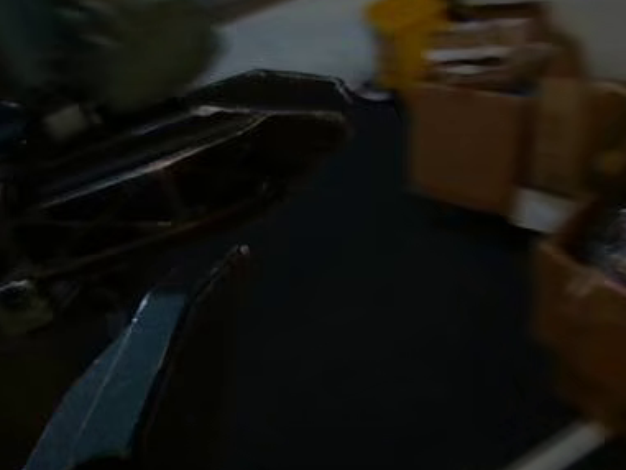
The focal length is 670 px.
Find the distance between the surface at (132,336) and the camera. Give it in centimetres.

8.5 cm

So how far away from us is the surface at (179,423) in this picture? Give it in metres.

0.079 m

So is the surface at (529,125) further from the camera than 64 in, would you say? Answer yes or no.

no

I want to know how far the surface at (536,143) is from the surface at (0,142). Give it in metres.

0.924 m

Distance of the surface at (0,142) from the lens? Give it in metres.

0.159 m

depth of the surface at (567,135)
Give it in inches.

36.4 in

